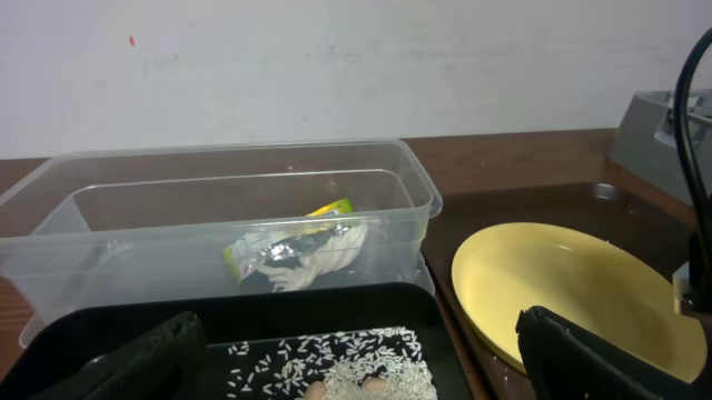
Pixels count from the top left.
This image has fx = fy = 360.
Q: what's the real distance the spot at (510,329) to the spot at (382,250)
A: The distance is about 12.1 cm.
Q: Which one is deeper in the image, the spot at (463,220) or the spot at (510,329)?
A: The spot at (463,220) is further away.
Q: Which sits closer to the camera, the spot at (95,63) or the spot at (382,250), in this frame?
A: The nearer one is the spot at (382,250).
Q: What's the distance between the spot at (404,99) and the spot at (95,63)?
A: My estimate is 44.7 cm.
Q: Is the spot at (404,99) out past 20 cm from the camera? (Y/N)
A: Y.
